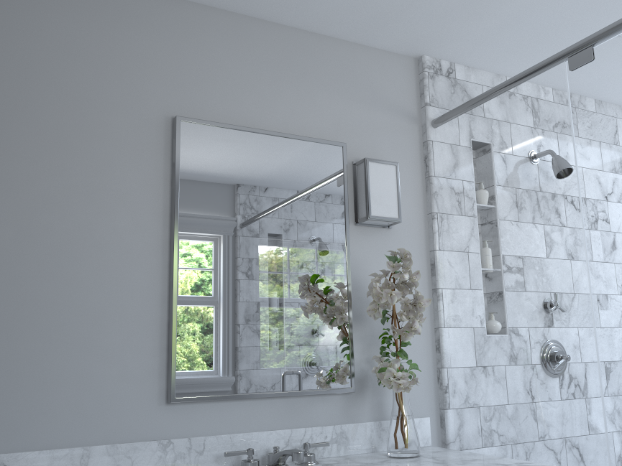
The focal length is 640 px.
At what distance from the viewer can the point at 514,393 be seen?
16.0ft

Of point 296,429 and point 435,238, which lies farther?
point 435,238

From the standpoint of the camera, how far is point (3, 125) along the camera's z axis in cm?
201

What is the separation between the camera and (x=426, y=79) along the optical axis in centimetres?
282

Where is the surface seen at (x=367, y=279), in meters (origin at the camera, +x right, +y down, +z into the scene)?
(0.23, 0.19, 2.52)

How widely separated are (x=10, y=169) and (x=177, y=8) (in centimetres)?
85

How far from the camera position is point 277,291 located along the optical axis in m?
2.30

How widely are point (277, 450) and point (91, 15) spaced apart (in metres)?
1.60

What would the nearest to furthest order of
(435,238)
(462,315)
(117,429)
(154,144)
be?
(117,429) → (154,144) → (435,238) → (462,315)

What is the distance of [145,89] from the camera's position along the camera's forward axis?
224 centimetres

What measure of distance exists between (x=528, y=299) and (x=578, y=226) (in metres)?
0.84

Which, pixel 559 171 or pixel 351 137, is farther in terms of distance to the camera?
pixel 559 171

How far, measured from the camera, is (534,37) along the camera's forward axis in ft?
8.86

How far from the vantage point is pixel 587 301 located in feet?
16.7

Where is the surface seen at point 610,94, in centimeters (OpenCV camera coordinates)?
(291, -135, 611)

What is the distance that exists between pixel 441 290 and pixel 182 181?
3.78ft

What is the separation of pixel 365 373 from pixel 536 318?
3166 mm

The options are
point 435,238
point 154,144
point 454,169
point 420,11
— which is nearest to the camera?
point 154,144

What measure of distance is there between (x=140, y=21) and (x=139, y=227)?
752 mm

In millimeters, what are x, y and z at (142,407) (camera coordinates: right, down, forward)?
(-535, 554, 2039)

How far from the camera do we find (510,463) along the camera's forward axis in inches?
79.8

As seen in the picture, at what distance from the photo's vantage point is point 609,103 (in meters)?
6.16
